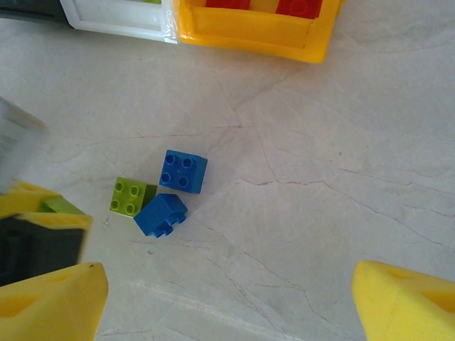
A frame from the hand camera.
Along the gripper's forward direction, how far do the fingertips have left to the square blue brick at x=183, y=170? Answer in a sentence. Only counting the approach direction, the square blue brick at x=183, y=170 is forward of the fingertip plane by 14.1 cm.
How far ahead of the fingertips, along the gripper's axis, is the green lego at x=131, y=195? Answer in a sentence. Moving straight along its axis, the tool tip reaches the level of the green lego at x=131, y=195 after 14.0 cm.
does the tool need to go right to center on the green lego at x=131, y=195 no
